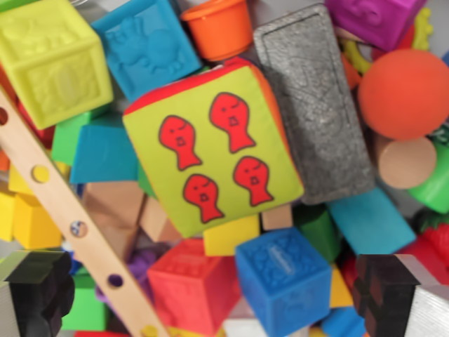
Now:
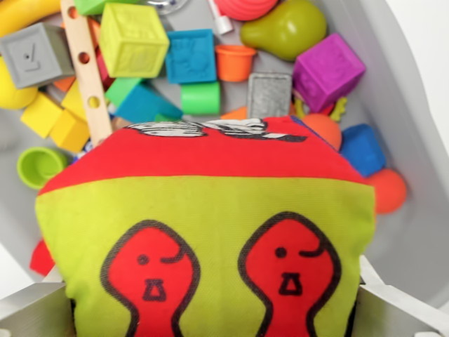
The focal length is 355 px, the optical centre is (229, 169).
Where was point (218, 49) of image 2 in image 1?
[187, 15]
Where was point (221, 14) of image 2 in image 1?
out of view
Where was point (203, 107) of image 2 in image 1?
hidden
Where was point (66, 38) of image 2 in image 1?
out of view
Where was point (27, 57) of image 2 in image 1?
out of view
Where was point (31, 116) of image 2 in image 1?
out of view
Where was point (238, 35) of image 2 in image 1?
out of view
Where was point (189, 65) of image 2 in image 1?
[149, 61]
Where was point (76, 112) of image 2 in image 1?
[31, 193]
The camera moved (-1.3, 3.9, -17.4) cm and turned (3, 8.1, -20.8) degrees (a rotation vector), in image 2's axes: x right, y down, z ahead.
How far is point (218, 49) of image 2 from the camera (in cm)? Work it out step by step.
Match in image 1: (187, 15)
Lens distortion: small
Without the rotation = (187, 15) rotated by (-3, -8.1, 20.8) degrees = (192, 20)
Parallax in y = 20 − 49 = -29 px
Pixels from centre = 20 − 169 = -149 px
Depth = (focal length × move down − pixels from centre × move ahead) ÷ parallax = (355 × 3.9 − (-149) × (-17.4)) ÷ (-29) = (1384.5 − 2592.6) ÷ (-29) = -1208.1 ÷ (-29) = 41.7 cm
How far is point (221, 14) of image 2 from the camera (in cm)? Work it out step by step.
Match in image 1: out of view, so can't triangulate
Depth ≈ 41.9 cm
